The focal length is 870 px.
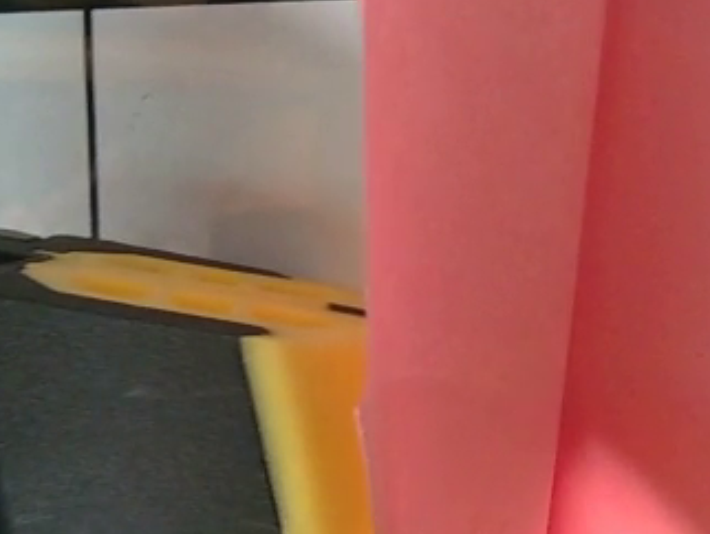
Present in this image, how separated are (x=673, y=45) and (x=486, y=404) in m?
0.050

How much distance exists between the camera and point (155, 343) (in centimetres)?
9.7

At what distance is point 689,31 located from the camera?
10.1 cm

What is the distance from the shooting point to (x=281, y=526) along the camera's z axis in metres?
0.100

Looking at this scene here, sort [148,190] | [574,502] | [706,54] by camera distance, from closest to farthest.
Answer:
[706,54] < [574,502] < [148,190]

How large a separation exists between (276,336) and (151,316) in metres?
0.014

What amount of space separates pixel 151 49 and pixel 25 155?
0.059m

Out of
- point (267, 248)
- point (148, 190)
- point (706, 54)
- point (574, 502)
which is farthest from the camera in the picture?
point (148, 190)

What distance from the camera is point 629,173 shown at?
10.9 cm

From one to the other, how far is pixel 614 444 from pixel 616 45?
0.170 feet

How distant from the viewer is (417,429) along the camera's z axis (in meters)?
0.107

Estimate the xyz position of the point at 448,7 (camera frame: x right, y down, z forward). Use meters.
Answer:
(0.011, -0.032, 0.107)

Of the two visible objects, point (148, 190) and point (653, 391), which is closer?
point (653, 391)

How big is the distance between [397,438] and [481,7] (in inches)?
2.11

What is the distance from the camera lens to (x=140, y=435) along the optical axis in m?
0.099

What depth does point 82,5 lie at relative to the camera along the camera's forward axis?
186 millimetres

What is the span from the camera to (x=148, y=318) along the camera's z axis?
0.321 ft

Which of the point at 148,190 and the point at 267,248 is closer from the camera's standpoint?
the point at 267,248

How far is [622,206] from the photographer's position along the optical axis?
0.362 ft

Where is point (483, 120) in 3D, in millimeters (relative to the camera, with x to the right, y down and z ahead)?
(16, -18, 109)

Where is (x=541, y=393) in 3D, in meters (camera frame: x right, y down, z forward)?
(0.026, 0.017, 0.119)

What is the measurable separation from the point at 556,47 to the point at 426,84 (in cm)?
1.7

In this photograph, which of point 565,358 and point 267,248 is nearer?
point 565,358
